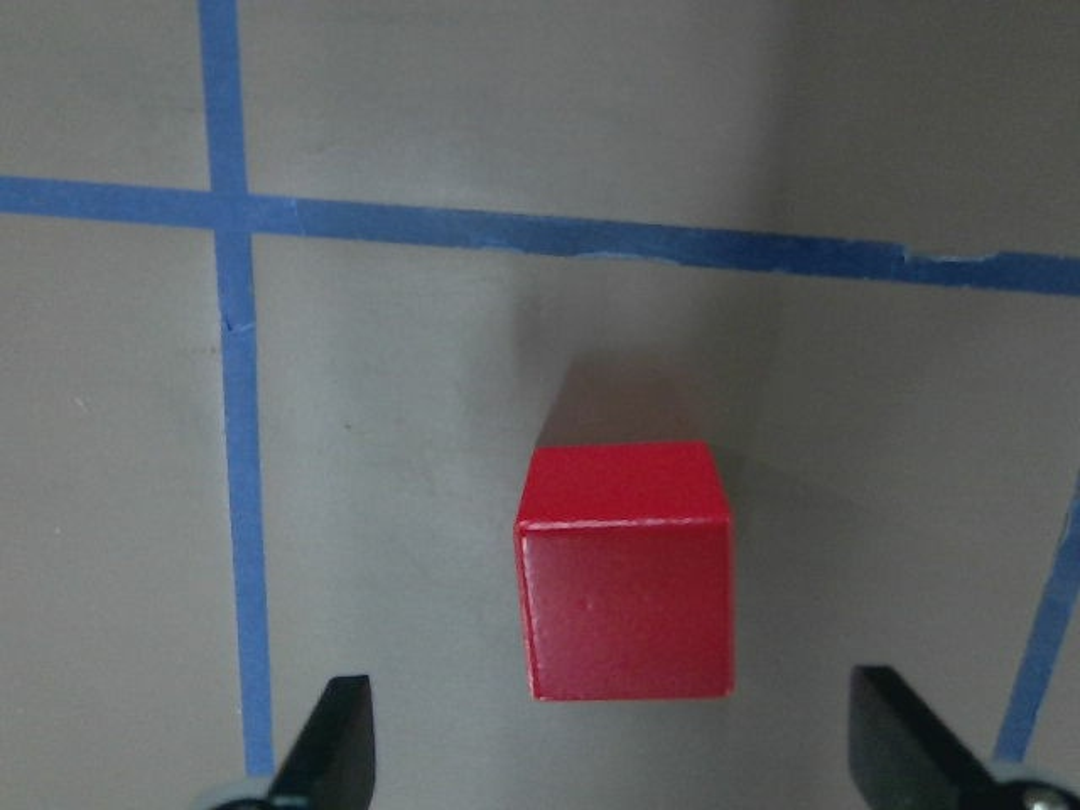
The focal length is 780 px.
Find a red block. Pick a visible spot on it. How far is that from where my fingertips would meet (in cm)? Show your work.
Where the fingertips would meet: at (605, 688), depth ≈ 16.0 cm
Red block: at (625, 523), depth ≈ 17.4 cm
Forward = object depth - fingertip depth = 17.4 - 16.0 = 1.4 cm
Right of the fingertips ≈ 0.6 cm
Down from the fingertips ≈ -3.2 cm
Total distance = √(forward² + right² + down²) = √(1.4² + 0.6² + (-3.2)²) = 3.5 cm
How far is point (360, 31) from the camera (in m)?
0.193
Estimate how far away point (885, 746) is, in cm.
12.9
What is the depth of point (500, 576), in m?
0.237
